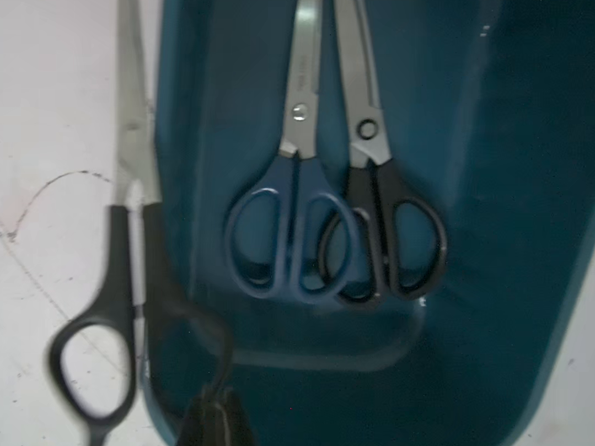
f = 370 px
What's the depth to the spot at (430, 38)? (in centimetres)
19.4 cm.

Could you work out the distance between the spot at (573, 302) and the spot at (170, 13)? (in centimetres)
18.0 cm.

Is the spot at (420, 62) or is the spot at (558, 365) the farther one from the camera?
The spot at (558, 365).

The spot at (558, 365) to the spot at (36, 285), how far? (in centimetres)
31.6 cm.

